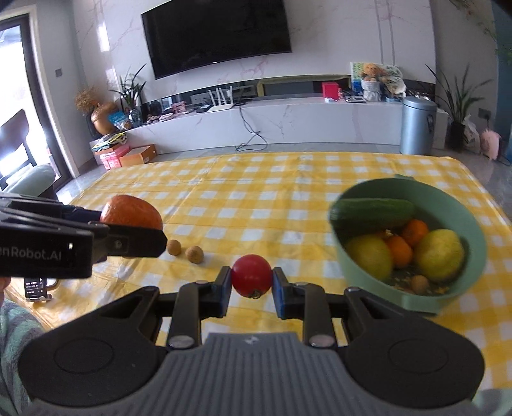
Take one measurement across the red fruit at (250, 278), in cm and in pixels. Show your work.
Real size ≈ 2.6 cm
Edge pixels: (249, 297), (253, 254)
Apparent size = √((253 − 249)² + (297 − 254)²) = 43 px
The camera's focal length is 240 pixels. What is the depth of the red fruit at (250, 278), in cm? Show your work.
Distance from the camera = focal length × real size / apparent size = 240 × 2.6 / 43 = 14.5 cm
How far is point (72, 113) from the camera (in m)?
2.036
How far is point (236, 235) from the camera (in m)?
0.379
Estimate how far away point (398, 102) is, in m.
1.393
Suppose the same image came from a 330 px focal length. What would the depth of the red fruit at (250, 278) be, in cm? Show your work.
Distance from the camera = focal length × real size / apparent size = 330 × 2.6 / 43 = 20.0 cm
